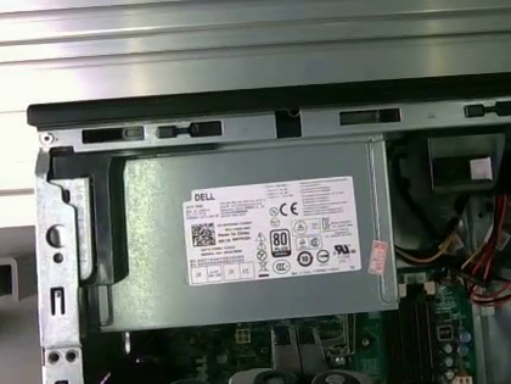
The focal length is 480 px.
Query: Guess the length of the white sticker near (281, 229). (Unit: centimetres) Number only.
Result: 7.7
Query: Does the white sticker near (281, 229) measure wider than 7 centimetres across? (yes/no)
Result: no
